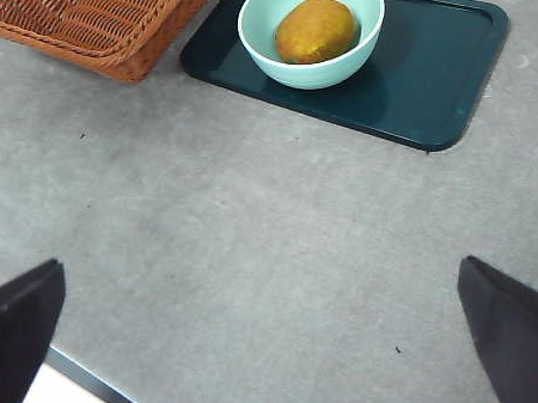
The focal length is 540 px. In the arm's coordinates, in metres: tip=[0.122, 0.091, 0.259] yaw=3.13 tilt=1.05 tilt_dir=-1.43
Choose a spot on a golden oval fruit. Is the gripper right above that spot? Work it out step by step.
Golden oval fruit: at (316, 30)
Going straight down, the gripper lands: below the picture
Error right in the picture ≈ 0.000 m
Error up in the picture ≈ 0.294 m
Picture right, in the arm's axes = (cos(yaw), sin(yaw)) = (cos(3.13), sin(3.13)) = (-1.000, 0.012)
Picture up, in the arm's axes = (-sin(yaw), cos(yaw)) = (-0.012, -1.000)
Move = error right × picture right + error up × picture up = 0.000 × (-1.000, 0.012) + 0.294 × (-0.012, -1.000) = (-0.004, -0.294) m
New position = tip + move = (0.122, 0.091) + (-0.004, -0.294) = (0.118, -0.203) m
Length of the move = √((-0.004)² + (-0.294)²) = 0.294 m
Lined up (within 0.02 m)? 0.294 ≥ 0.02, so no
